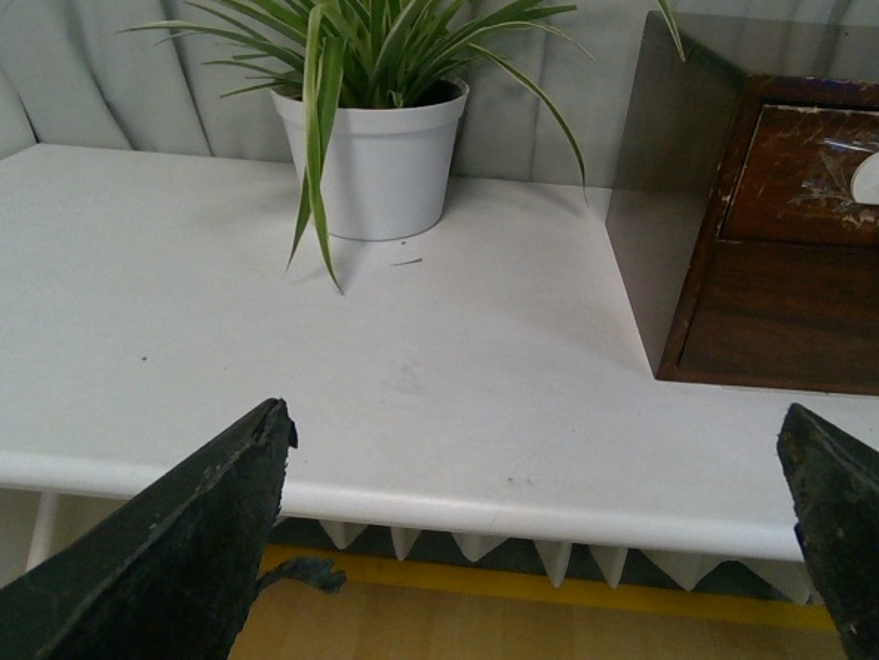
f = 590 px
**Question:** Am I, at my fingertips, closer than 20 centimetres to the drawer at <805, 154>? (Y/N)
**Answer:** N

